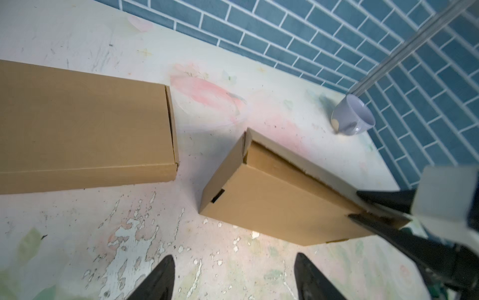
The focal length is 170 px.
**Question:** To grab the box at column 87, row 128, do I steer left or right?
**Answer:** Confirmed: left.

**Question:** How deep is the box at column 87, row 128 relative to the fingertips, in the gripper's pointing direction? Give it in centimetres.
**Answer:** 14.4cm in the pointing direction.

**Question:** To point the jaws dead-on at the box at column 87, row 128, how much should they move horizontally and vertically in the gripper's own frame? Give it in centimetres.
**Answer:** Go 17.6cm to the left and 3.2cm up.

